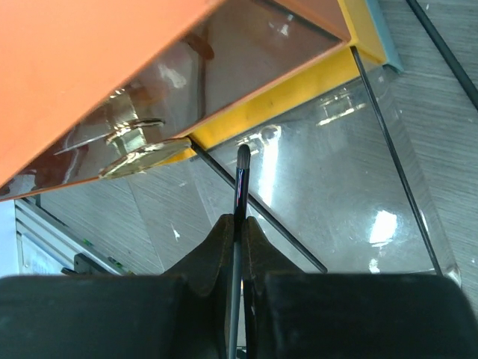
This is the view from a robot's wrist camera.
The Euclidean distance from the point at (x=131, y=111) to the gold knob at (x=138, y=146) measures 1.8cm.
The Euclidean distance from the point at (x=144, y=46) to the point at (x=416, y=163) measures 23.0cm.
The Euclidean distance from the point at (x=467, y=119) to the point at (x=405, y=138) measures 4.1cm.
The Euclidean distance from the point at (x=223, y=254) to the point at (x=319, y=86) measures 13.4cm.
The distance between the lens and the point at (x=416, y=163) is 24.1cm.
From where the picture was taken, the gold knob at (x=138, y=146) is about 12.5cm away.
